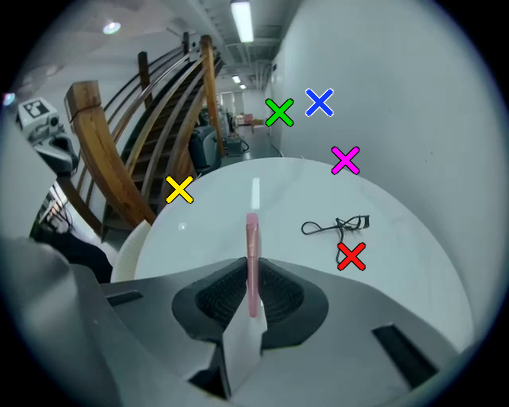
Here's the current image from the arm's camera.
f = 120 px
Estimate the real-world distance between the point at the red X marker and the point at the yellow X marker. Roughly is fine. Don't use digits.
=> one thousand five hundred fifty-nine millimetres
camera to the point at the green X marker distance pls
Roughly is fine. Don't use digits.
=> two thousand ninety-one millimetres
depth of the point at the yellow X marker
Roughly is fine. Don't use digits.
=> one thousand two hundred ninety-six millimetres
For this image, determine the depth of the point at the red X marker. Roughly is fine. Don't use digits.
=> one hundred thirty-six millimetres
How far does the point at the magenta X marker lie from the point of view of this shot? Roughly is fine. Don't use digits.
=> five hundred eleven millimetres
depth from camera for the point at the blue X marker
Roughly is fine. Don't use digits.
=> six hundred seventy-six millimetres
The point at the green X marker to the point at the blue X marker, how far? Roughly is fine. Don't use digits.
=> one thousand seven hundred seventy-four millimetres
